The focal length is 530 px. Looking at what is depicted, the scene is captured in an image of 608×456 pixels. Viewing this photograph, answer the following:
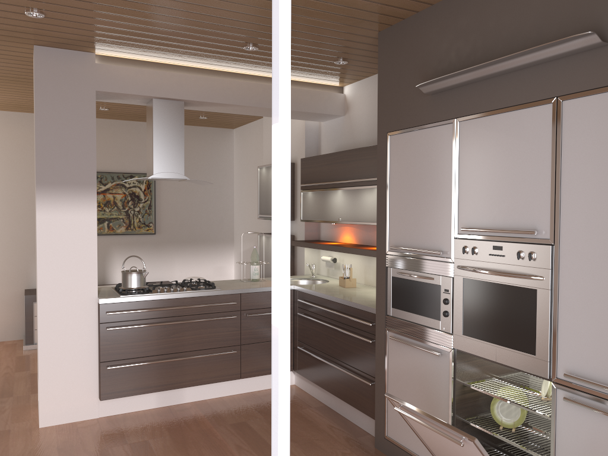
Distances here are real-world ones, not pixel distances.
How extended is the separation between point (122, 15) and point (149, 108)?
1.18 m

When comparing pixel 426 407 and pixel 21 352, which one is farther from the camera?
pixel 21 352

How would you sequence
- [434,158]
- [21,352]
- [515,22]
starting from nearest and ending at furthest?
[515,22]
[434,158]
[21,352]

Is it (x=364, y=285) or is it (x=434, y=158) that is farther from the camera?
(x=364, y=285)

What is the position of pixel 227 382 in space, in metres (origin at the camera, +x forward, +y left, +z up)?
(4.41, 0.64, -1.30)

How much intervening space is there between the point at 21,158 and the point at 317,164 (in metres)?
3.81

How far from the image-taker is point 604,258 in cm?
208

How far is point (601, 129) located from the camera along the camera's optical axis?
2.09 m

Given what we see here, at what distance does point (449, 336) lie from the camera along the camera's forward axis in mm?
2853

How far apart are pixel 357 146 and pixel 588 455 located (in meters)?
3.11

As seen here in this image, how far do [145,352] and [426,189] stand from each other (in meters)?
2.45

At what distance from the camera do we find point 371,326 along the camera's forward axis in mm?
3549

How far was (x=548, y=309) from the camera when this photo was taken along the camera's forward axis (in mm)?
2291

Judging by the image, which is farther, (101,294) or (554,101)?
(101,294)

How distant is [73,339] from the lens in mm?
3842

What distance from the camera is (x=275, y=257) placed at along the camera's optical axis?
823mm

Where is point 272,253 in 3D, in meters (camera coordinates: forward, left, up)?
(0.83, 0.05, -0.04)

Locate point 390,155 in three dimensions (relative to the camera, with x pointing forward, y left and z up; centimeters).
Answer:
(329, -54, 45)

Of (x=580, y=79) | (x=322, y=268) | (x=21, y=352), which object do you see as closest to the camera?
(x=580, y=79)

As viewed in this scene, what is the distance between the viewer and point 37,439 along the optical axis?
357cm

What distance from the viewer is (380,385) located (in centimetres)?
340

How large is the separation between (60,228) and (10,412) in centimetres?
152

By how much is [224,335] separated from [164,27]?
2370 millimetres
